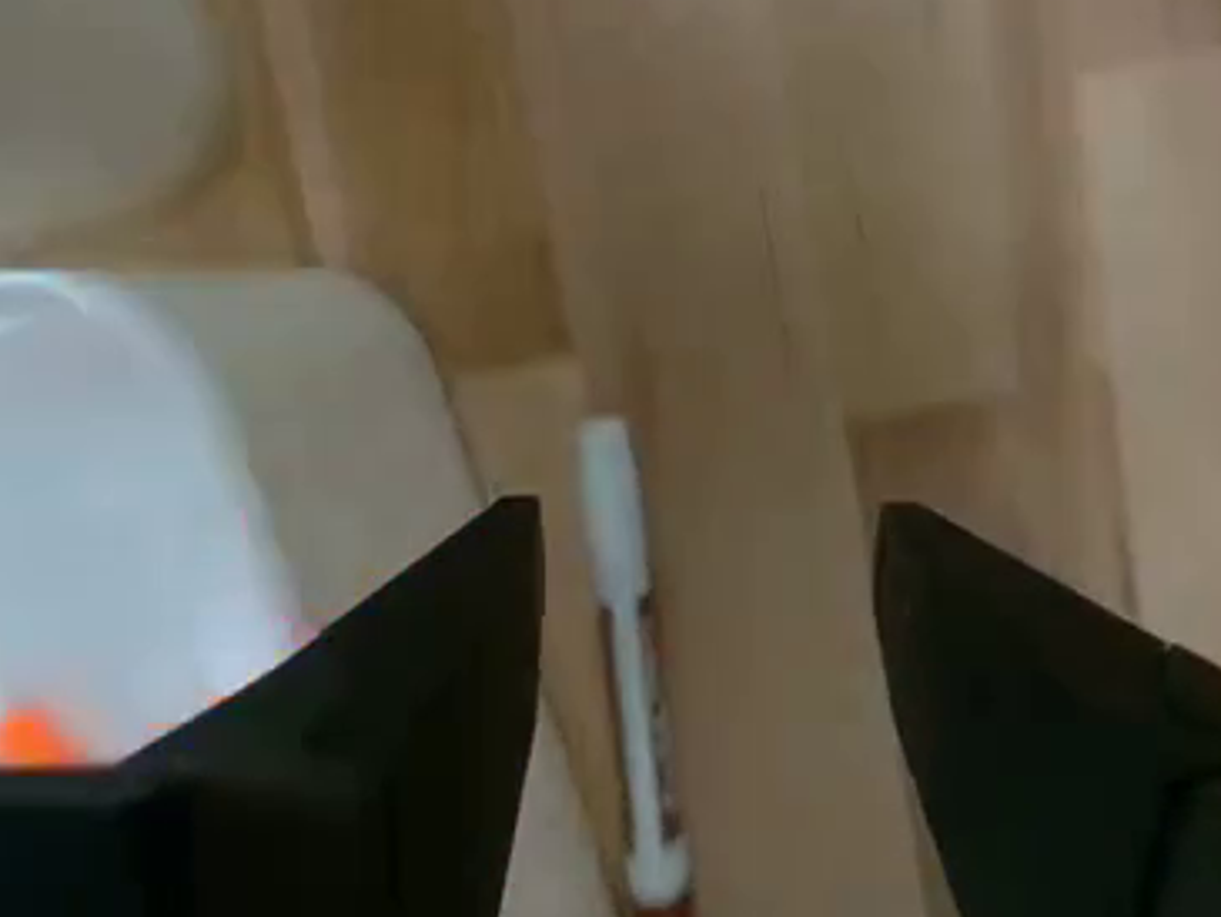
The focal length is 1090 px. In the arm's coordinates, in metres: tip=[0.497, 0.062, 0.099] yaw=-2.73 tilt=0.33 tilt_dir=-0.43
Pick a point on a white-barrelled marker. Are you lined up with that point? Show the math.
White-barrelled marker: pixel (630, 701)
Going straight down, the gripper lands at: (794, 433)
Gap right in the picture ≈ -0.030 m
Gap up in the picture ≈ -0.052 m
Picture right, in the arm's axes = (cos(yaw), sin(yaw)) = (cos(-2.73), sin(-2.73)) = (-0.916, -0.400)
Picture up, in the arm's axes = (-sin(yaw), cos(yaw)) = (0.400, -0.916)
Move = gap right · picture right + gap up · picture up = -0.030 · (-0.916, -0.400) + (-0.052) · (0.400, -0.916) = (0.007, 0.060) m
New position = tip + move = (0.497, 0.062) + (0.007, 0.060) = (0.504, 0.122) m
Length of the move = √(0.007² + 0.060²) = 0.060 m
Lined up (within 0.02 m)? 0.060 ≥ 0.02, so no
